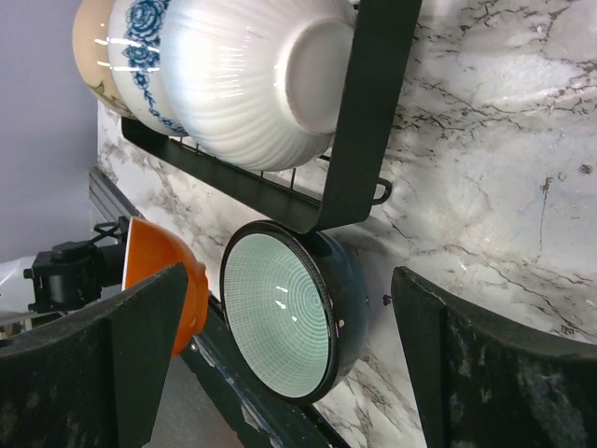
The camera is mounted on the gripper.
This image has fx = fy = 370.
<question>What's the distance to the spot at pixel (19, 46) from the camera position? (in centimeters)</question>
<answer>59.3</answer>
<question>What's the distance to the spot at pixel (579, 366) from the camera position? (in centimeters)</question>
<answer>4.8</answer>
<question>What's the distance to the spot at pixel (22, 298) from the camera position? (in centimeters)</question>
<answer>46.4</answer>
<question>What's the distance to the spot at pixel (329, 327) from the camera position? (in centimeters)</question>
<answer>20.1</answer>
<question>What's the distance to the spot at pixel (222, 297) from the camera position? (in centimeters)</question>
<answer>28.4</answer>
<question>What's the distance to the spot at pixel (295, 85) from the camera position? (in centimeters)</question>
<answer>16.5</answer>
